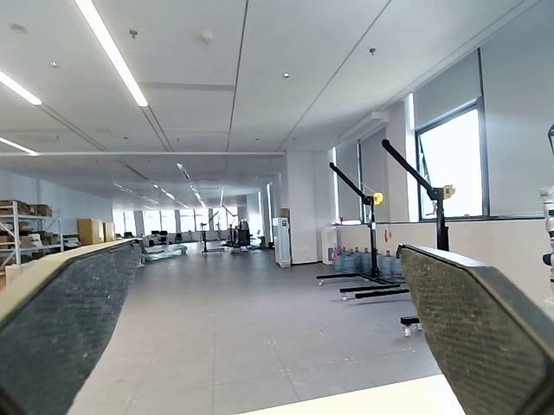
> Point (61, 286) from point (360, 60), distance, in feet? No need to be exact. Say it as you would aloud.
ten feet
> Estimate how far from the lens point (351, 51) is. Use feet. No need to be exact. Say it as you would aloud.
eight feet
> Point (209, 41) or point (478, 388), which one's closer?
point (478, 388)
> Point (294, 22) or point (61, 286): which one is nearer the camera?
point (61, 286)
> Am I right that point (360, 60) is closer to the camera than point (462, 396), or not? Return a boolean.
false
